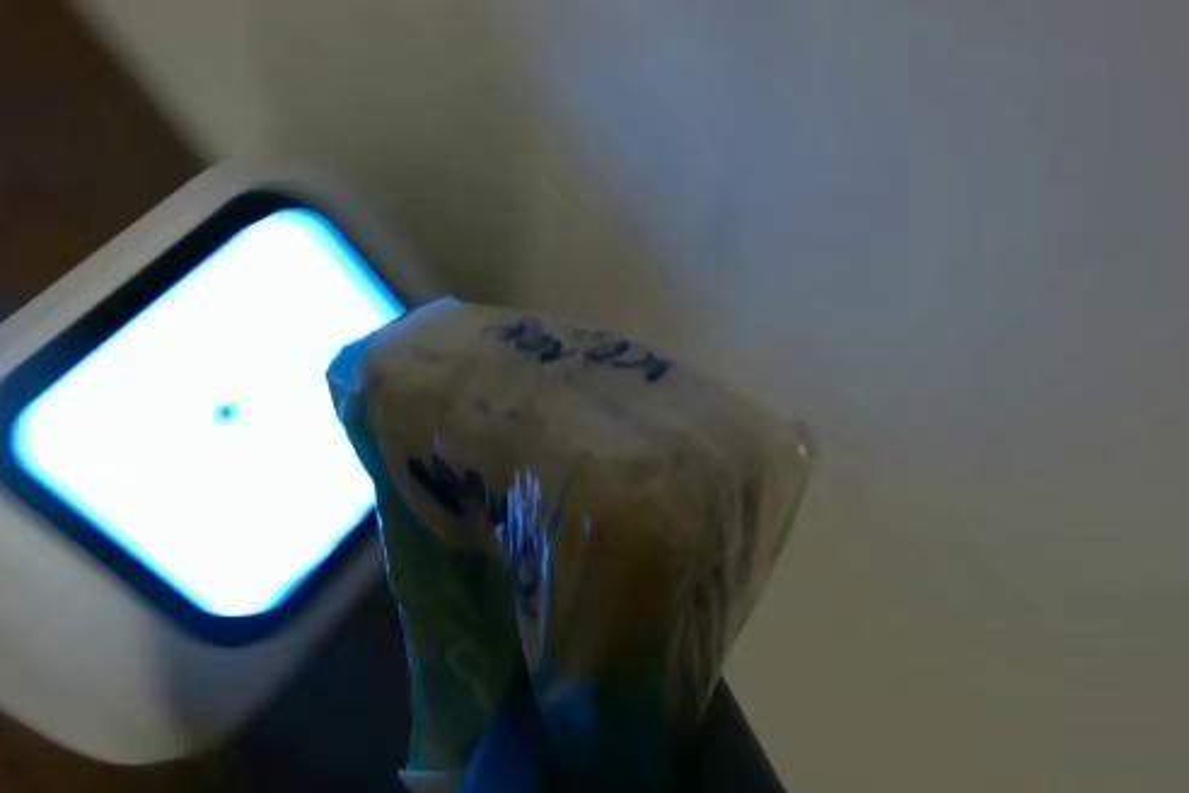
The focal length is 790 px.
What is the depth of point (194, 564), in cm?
16.1
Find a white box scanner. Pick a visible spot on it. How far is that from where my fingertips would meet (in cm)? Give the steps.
Where the fingertips would meet: at (590, 719), depth ≈ 9.5 cm
White box scanner: at (102, 545), depth ≈ 15.1 cm
Forward = object depth − fingertip depth = 15.1 − 9.5 = 5.6 cm
Right of the fingertips ≈ -9.5 cm
Down from the fingertips ≈ -1.3 cm
Distance = √(forward² + right² + down²) = √(5.6² + (-9.5)² + (-1.3)²) = 11.1 cm
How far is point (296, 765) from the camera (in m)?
0.23
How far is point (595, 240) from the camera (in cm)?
21.3
